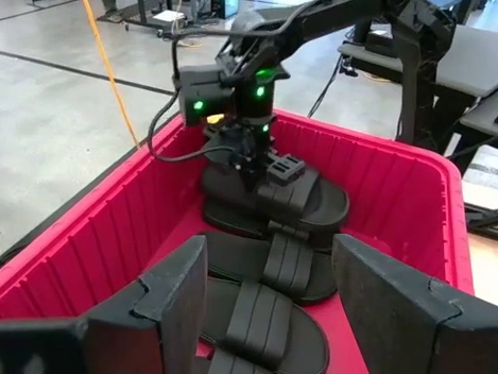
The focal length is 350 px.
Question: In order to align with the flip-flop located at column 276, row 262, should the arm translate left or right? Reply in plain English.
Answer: Right, judging by the image.

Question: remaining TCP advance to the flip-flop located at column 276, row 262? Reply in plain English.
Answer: Something like 374 mm.

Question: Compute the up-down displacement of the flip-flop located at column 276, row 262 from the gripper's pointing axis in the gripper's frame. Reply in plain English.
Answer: About 244 mm down.

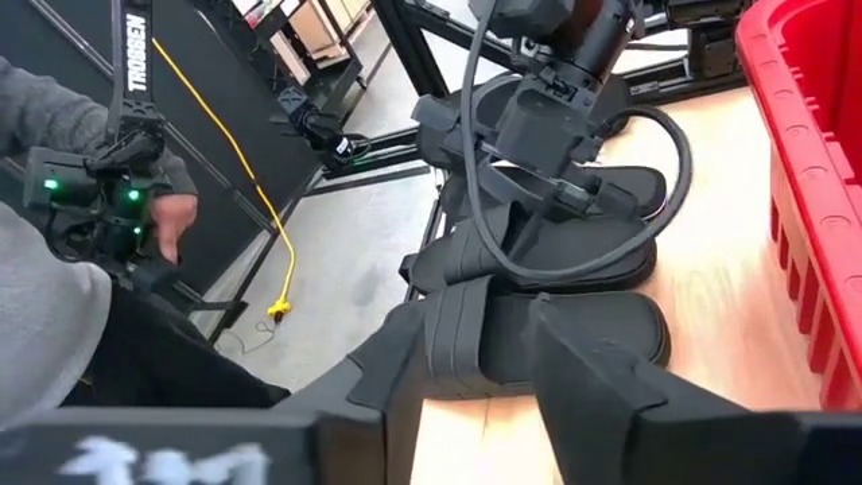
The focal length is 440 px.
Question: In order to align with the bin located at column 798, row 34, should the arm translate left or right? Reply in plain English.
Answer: Right, judging by the image.

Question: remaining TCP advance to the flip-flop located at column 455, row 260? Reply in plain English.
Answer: Something like 336 mm.

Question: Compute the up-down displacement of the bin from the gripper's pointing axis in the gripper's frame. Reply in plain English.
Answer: About 87 mm up.

